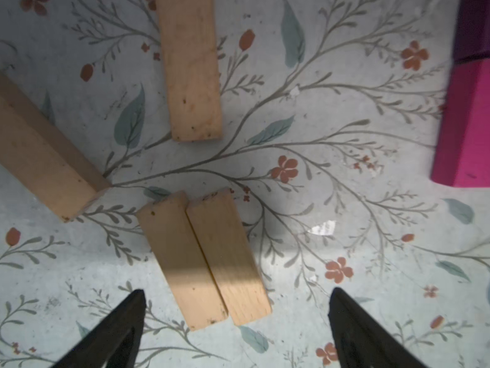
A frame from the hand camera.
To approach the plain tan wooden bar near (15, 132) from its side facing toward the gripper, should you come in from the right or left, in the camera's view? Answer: right
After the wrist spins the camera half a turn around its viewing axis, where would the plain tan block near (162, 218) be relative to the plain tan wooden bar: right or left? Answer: left
